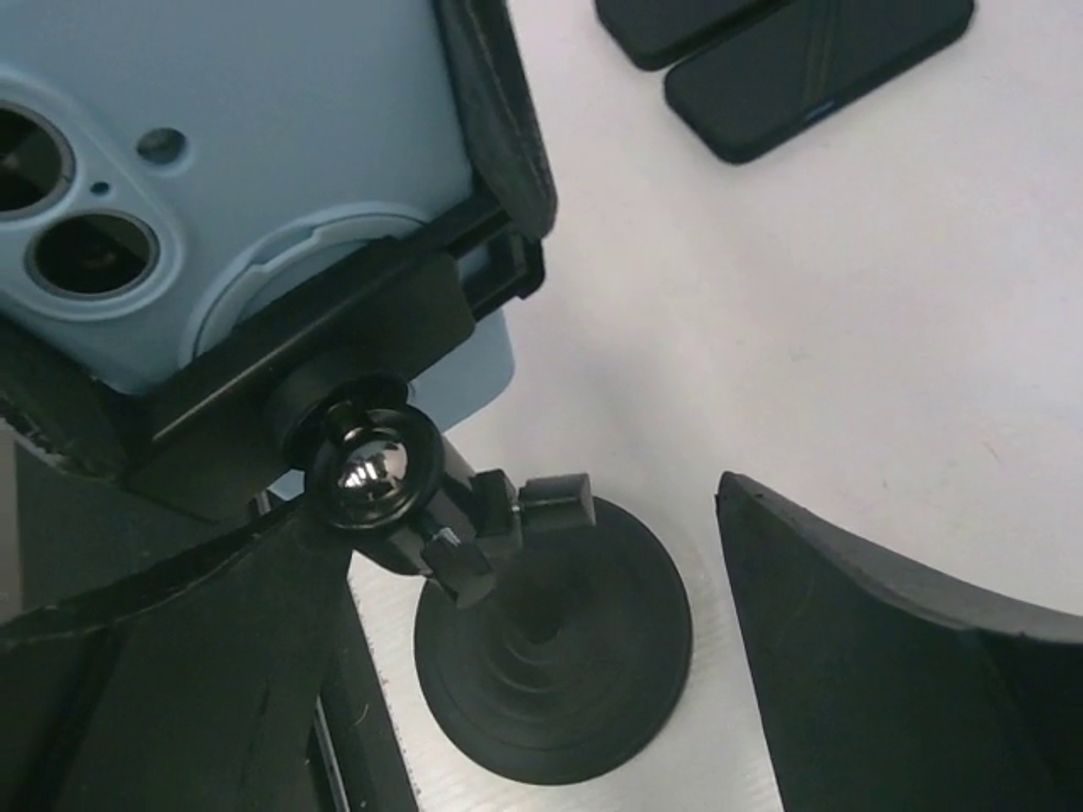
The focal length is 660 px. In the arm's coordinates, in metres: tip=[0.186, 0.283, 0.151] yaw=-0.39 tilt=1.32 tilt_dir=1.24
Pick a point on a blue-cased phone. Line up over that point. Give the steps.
Blue-cased phone: pixel (205, 151)
Where the gripper would land: (537, 492)
Error right in the picture: about -0.026 m
Error up in the picture: about 0.025 m
Picture right, in the arm's axes = (cos(yaw), sin(yaw)) = (cos(-0.39), sin(-0.39)) = (0.925, -0.380)
Picture up, in the arm's axes = (-sin(yaw), cos(yaw)) = (0.380, 0.925)
Move = error right * picture right + error up * picture up = -0.026 * (0.925, -0.380) + 0.025 * (0.380, 0.925) = (-0.015, 0.033) m
New position = tip + move = (0.186, 0.283) + (-0.015, 0.033) = (0.171, 0.316) m
Length of the move = sqrt((-0.015)^2 + 0.033^2) = 0.036 m
Lined up before moving (within 0.02 m)? 0.036 >= 0.02, so no
